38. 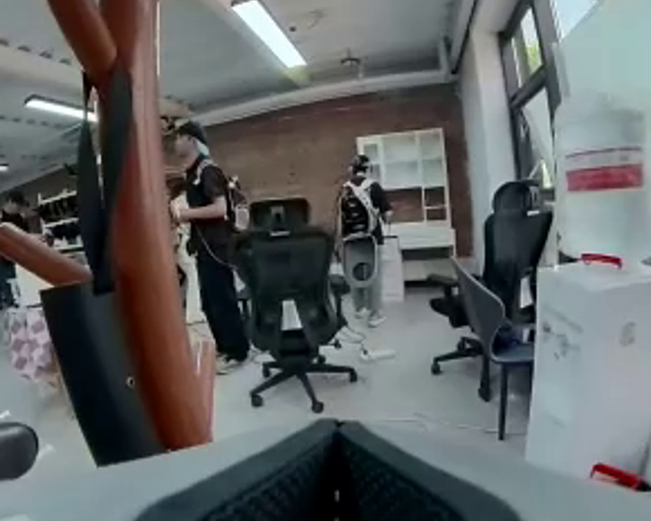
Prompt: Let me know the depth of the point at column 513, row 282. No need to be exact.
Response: 1.6 metres

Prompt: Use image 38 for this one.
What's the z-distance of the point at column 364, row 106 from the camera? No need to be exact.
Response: 3.9 metres

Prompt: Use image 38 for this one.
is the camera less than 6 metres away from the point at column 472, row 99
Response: yes

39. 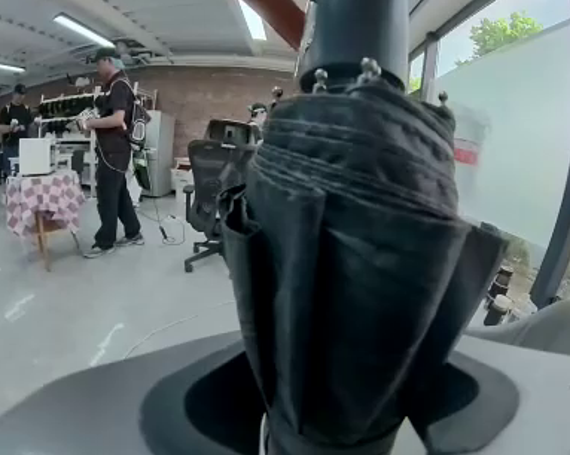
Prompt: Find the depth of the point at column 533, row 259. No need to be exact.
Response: 0.7 metres

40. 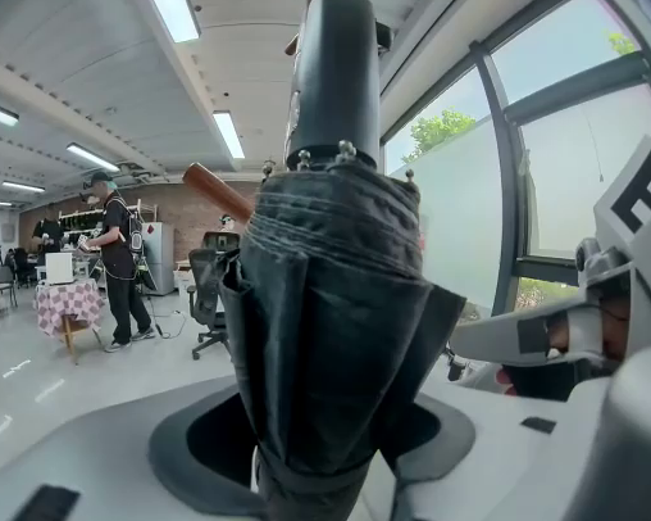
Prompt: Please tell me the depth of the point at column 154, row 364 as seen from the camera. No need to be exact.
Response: 1.2 metres

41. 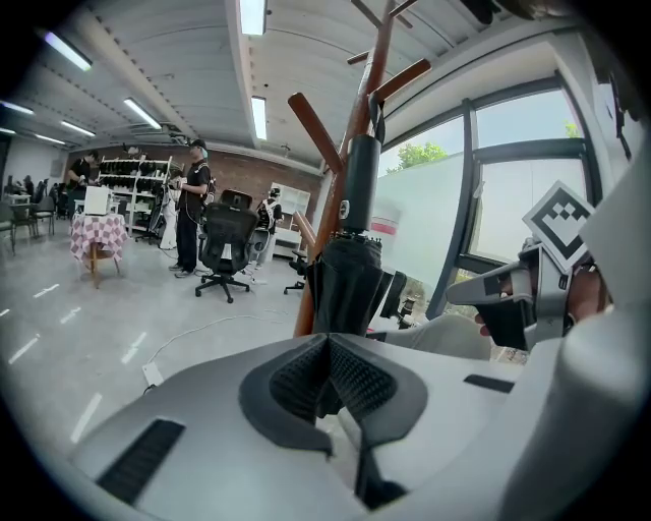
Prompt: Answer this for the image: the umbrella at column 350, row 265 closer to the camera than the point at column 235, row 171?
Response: yes

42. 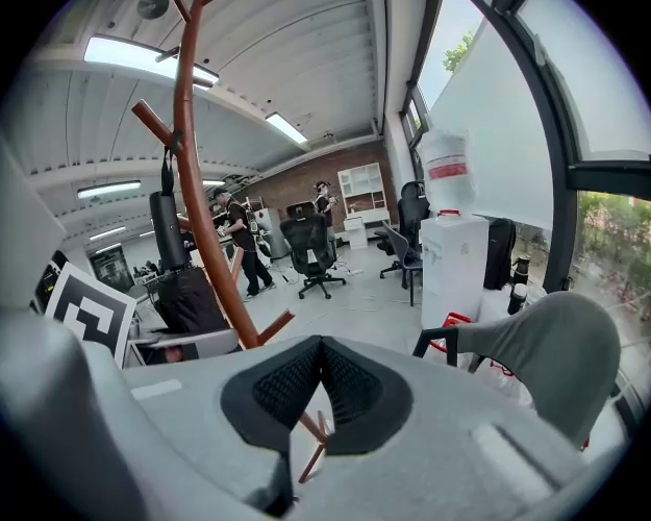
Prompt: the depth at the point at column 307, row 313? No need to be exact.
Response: 1.7 metres

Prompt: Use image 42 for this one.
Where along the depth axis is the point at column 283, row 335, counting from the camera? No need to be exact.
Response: 1.4 metres

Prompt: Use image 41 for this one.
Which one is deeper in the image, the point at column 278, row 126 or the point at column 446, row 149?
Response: the point at column 278, row 126

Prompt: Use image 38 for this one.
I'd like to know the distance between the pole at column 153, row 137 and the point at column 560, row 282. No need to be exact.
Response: 1.0 metres

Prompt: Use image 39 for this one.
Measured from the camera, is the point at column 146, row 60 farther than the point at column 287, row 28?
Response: yes

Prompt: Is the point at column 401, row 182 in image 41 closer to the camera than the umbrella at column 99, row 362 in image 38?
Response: no

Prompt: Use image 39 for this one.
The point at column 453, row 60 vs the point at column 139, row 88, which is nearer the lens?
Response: the point at column 453, row 60

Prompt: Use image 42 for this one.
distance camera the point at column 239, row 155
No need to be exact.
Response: 3.0 metres

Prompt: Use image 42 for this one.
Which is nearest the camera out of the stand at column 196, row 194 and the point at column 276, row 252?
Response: the stand at column 196, row 194

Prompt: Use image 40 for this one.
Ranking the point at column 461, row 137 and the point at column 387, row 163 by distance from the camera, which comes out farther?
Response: the point at column 387, row 163

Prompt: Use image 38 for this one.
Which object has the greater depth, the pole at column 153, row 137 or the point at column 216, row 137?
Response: the point at column 216, row 137

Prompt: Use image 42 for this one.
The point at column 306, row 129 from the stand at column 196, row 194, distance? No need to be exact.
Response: 3.8 metres

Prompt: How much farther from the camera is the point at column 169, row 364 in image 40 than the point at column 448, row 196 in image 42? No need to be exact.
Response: 0.6 metres

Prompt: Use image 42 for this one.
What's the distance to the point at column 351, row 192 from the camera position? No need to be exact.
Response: 3.6 metres

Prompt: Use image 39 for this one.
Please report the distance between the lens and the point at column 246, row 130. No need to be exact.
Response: 1.5 metres

